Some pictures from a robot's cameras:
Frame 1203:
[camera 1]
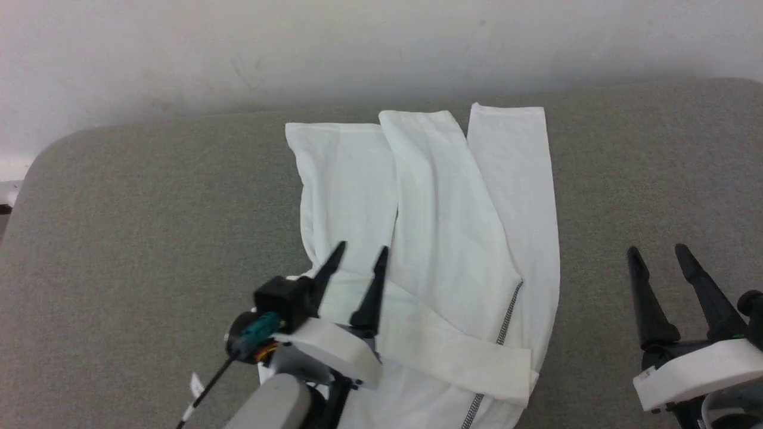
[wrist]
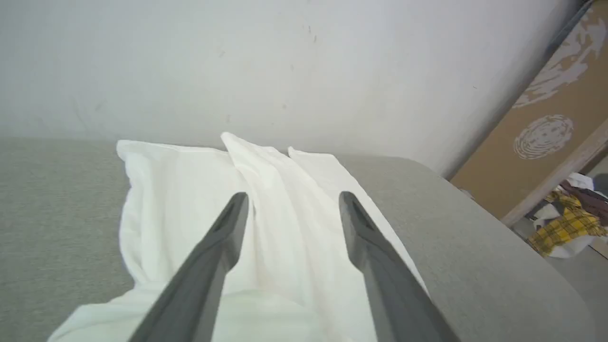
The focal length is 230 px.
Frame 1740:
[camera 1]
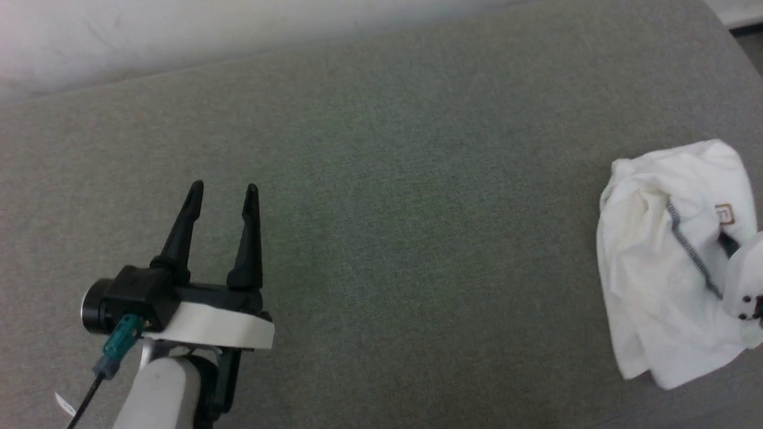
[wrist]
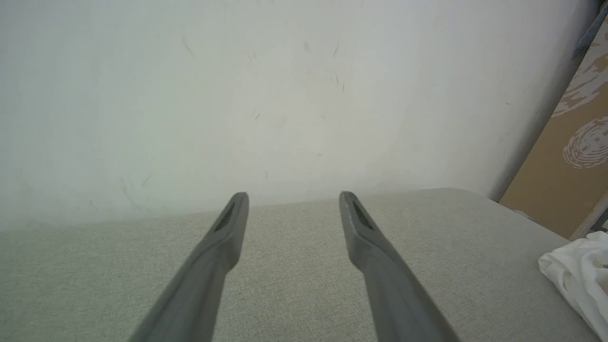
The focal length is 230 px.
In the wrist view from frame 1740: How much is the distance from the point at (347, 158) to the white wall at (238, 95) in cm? 30.2
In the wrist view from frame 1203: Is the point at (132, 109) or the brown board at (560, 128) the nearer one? point at (132, 109)
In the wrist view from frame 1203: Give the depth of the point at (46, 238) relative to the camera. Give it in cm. 19.1
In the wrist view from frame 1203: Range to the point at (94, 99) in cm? 40.9
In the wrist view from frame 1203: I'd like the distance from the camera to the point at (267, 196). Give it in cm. 30.3
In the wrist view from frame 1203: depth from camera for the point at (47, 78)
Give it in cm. 36.5
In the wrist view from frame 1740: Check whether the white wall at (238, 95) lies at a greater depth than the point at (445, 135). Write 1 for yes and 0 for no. 0
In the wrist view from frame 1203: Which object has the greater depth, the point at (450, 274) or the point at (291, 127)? point at (291, 127)
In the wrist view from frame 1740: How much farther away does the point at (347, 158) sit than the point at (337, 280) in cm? 32.7
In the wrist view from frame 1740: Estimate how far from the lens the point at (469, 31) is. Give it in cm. 54.3
